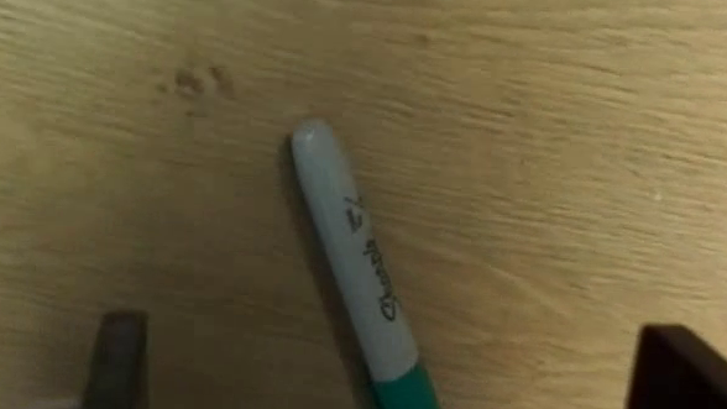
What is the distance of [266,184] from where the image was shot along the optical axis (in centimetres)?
28.4

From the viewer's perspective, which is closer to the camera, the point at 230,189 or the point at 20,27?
the point at 20,27

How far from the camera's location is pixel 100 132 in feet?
0.87

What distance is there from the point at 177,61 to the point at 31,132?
4.8 cm

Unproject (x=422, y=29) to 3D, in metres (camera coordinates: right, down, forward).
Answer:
(0.016, -0.052, 0.281)

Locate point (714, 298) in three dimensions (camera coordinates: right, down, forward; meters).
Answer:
(0.119, 0.034, 0.341)

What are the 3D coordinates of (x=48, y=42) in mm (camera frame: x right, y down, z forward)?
(-90, -47, 253)

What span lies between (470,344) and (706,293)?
0.276 feet

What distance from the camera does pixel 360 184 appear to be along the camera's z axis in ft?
0.96

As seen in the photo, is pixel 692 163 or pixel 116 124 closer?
pixel 116 124

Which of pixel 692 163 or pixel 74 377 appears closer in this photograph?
pixel 74 377

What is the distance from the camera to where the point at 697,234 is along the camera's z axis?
0.33m

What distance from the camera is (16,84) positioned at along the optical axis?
254 mm

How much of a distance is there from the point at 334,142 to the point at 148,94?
2.25 inches

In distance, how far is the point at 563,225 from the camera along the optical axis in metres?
0.32

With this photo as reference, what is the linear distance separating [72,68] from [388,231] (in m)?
0.11

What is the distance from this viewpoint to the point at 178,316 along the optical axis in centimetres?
29.0

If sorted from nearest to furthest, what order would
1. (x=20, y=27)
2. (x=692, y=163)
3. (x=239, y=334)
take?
(x=20, y=27) → (x=239, y=334) → (x=692, y=163)

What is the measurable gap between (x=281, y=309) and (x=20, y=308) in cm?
8.5

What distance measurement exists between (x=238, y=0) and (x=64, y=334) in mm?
118

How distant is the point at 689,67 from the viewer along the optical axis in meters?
0.31

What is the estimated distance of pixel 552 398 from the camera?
0.34 m

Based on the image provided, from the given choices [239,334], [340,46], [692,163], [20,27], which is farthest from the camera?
[692,163]
